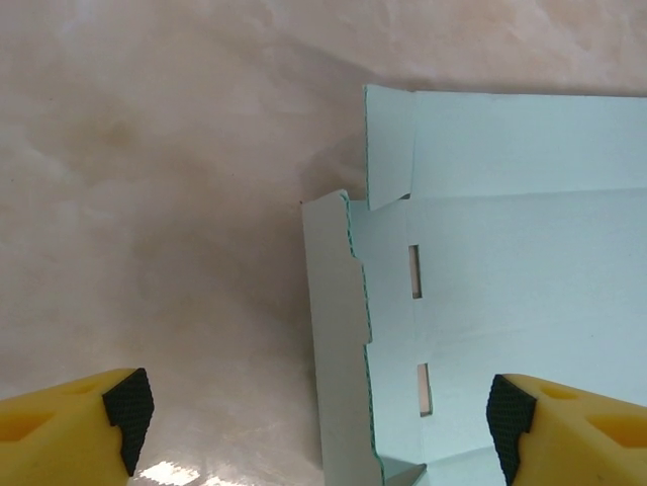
(1) Straight-line distance, gripper fingertips to the paper box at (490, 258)?
Solution: The gap is 0.10 meters.
